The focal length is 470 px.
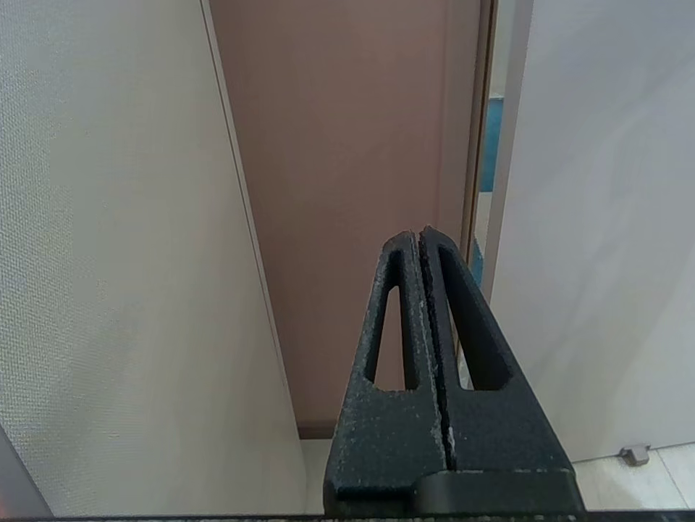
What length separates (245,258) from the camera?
560 millimetres

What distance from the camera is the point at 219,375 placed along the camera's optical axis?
0.448 meters

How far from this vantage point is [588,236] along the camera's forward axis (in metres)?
0.550

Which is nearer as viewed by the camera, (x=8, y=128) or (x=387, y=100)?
(x=8, y=128)

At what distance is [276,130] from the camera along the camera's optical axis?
627mm

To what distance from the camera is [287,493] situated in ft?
2.427

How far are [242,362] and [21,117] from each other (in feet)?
1.204

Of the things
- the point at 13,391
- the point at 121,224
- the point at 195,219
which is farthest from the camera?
the point at 195,219

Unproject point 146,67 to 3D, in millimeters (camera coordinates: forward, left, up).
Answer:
(319, 132, 128)

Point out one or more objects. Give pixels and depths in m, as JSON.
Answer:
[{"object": "door stop", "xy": [635, 454], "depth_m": 0.797}]

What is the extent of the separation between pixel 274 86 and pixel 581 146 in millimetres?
368

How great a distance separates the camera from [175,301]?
353 millimetres

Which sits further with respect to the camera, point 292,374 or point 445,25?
point 292,374

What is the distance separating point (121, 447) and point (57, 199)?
14.4 cm

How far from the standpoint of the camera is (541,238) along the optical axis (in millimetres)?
553

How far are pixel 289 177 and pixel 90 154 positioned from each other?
419 mm

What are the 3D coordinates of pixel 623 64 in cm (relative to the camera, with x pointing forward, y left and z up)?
(43.8, -26.6, 18.9)

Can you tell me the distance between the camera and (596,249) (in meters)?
0.561
